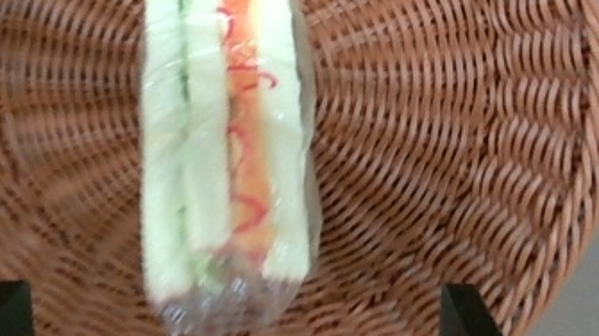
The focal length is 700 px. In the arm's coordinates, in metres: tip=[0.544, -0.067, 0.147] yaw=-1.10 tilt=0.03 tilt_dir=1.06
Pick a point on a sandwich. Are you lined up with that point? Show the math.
Sandwich: at (224, 117)
Spot straight below the gripper: (249, 250)
Error right in the picture ≈ -0.008 m
Error up in the picture ≈ 0.032 m
Picture right, in the arm's axes = (cos(yaw), sin(yaw)) = (cos(-1.10), sin(-1.10)) = (0.454, -0.891)
Picture up, in the arm's axes = (-sin(yaw), cos(yaw)) = (0.891, 0.454)
Move = error right * picture right + error up * picture up = -0.008 * (0.454, -0.891) + 0.032 * (0.891, 0.454) = (0.025, 0.022) m
Goal = tip + move = (0.544, -0.067) + (0.025, 0.022) = (0.569, -0.045) m
Distance to move = sqrt(0.025^2 + 0.022^2) = 0.033 m
Lined up (within 0.02 m)? 0.033 >= 0.02, so no
